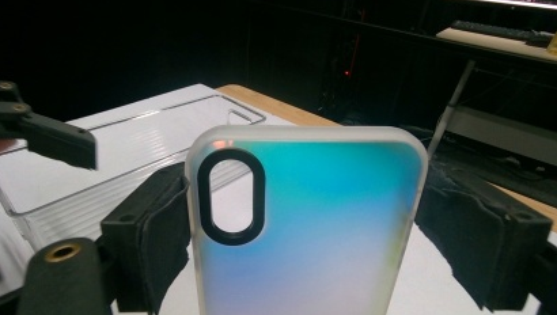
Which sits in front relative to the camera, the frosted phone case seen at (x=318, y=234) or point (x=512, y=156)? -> frosted phone case seen at (x=318, y=234)
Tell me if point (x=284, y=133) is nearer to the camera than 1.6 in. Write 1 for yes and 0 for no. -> 0
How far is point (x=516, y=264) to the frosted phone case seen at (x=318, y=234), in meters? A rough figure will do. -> 0.05
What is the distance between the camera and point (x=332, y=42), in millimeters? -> 1640
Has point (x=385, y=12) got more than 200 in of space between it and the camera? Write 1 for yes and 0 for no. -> 0
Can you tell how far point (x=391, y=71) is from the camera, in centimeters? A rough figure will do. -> 181
